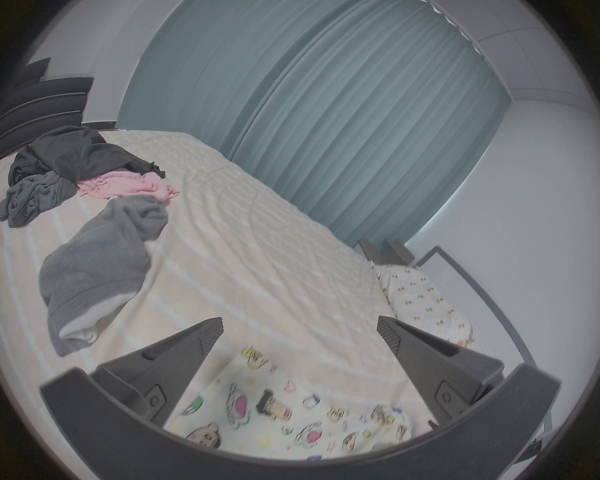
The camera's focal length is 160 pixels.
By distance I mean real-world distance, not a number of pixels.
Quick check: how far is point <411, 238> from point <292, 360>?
151.6 centimeters
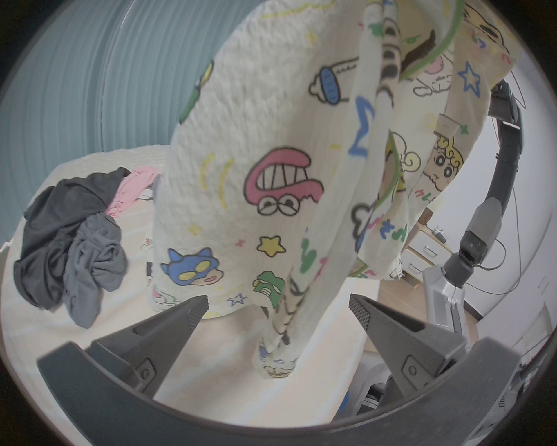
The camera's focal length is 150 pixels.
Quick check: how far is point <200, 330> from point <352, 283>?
31.5 centimeters
